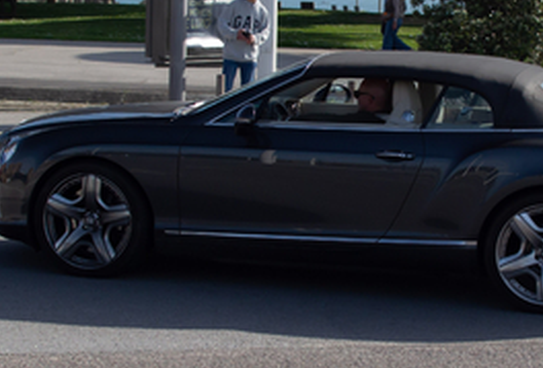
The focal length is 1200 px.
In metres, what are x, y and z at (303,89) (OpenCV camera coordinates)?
(0.20, -0.58, 7.40)

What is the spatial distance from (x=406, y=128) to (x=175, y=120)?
1.44 m

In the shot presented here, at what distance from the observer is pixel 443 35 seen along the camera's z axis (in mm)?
15134

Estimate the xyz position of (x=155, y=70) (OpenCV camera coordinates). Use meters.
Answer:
(-2.41, -2.36, 25.24)

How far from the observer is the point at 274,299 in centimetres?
716

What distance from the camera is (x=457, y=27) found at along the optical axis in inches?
590

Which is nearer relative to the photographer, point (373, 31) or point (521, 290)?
point (521, 290)

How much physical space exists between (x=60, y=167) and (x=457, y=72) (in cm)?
252

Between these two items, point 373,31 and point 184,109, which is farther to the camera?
point 373,31

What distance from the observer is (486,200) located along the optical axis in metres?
6.83

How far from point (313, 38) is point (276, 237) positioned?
2900cm

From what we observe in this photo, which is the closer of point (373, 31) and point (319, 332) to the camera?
point (319, 332)

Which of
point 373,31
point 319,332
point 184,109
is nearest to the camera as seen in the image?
point 319,332

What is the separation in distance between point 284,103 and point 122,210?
119 cm

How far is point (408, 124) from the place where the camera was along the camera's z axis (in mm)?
7130

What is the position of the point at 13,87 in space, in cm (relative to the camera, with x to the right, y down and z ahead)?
(-435, -164, 2063)

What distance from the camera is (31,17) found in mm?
45697

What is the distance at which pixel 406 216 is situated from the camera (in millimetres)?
6977

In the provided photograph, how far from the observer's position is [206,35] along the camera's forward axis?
16449mm

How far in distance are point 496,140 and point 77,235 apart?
104 inches

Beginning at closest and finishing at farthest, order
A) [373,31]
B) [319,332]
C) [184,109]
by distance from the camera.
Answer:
[319,332]
[184,109]
[373,31]

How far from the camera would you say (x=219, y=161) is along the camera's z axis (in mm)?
7251

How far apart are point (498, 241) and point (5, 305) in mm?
2833
